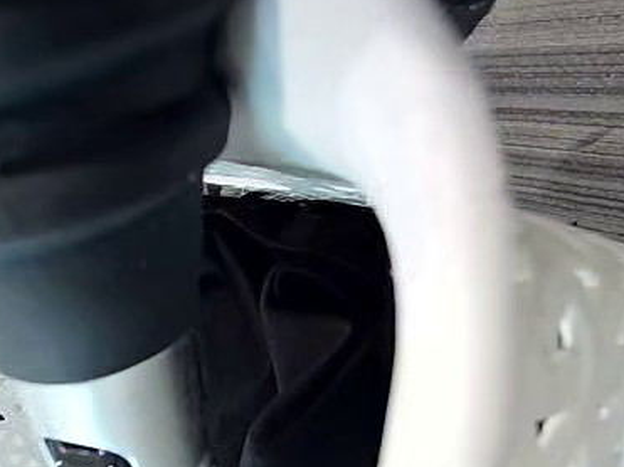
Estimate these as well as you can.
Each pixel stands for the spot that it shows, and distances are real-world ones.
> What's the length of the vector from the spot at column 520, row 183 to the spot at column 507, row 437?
It's about 64.3 centimeters.
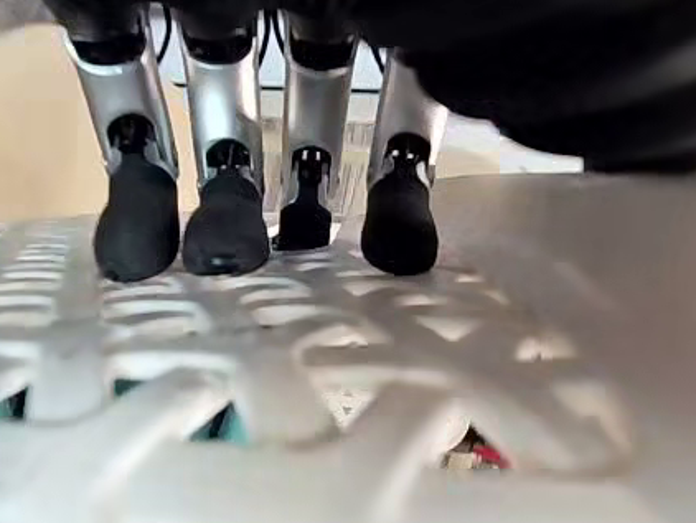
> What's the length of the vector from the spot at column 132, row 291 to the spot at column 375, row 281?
It's about 5.0 centimeters.
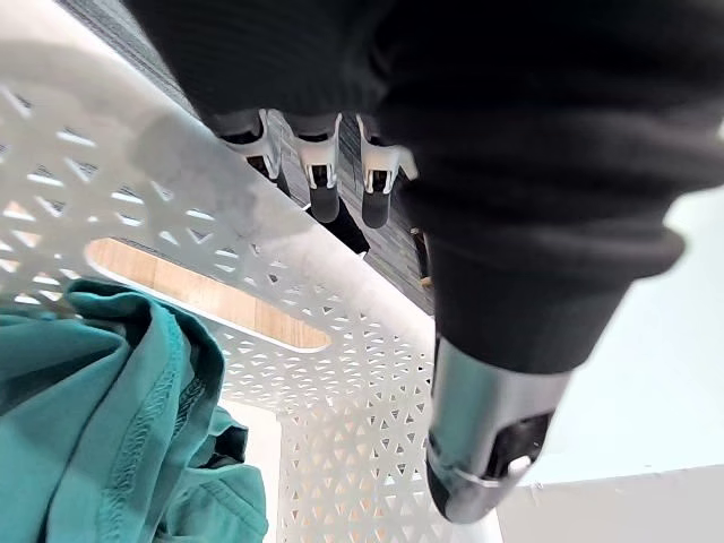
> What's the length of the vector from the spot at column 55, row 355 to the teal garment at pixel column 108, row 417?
It's about 3.3 centimeters.
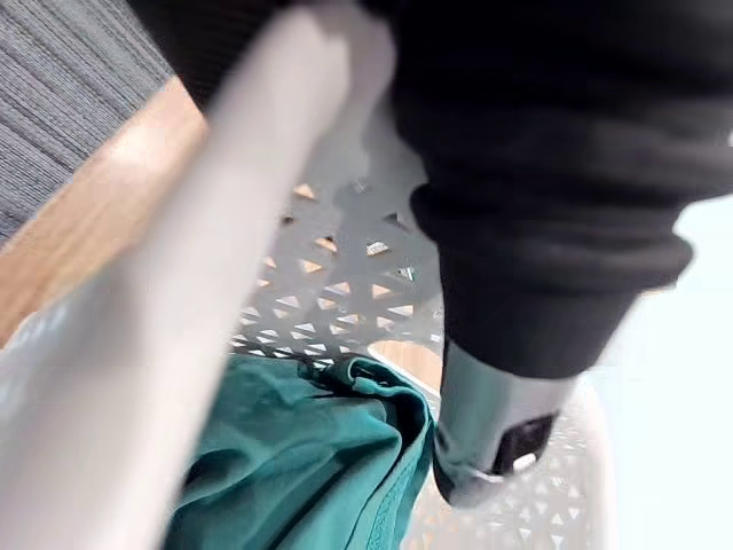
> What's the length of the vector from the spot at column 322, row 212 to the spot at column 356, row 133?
It's about 2.6 centimeters.
